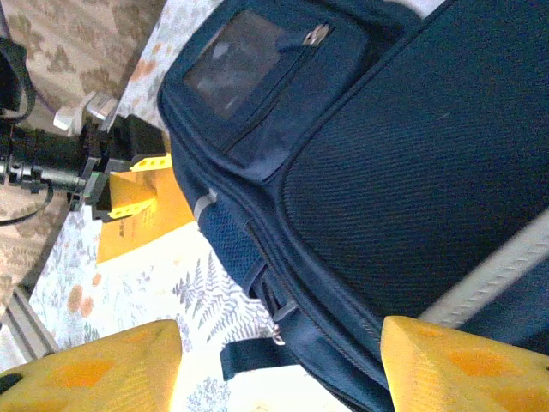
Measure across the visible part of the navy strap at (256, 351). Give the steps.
Actual span ~ 2.3 cm
Opposite edges: (253, 339), (260, 368)
Span in the image = sqrt((260 - 253)**2 + (368 - 339)**2) = 30 px
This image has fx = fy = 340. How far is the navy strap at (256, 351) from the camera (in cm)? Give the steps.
Distance from the camera = focal length * actual span / span in the image = 340 * 2.3 / 30 = 26.1 cm
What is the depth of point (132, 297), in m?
0.413
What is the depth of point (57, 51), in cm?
58.1
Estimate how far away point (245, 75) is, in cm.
23.6
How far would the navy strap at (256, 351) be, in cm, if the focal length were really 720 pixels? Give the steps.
Distance from the camera = focal length * actual span / span in the image = 720 * 2.3 / 30 = 55.2 cm
